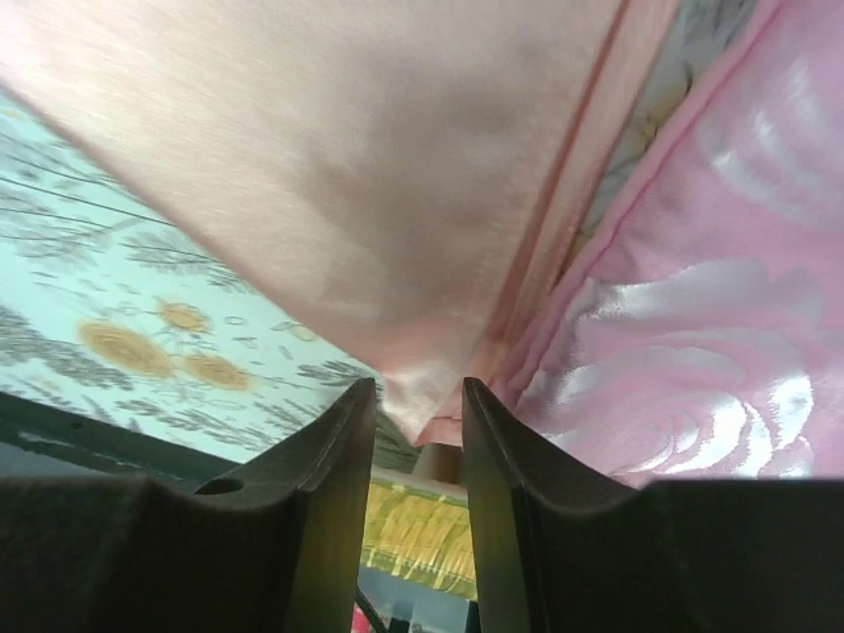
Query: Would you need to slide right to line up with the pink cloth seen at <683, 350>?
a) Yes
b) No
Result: a
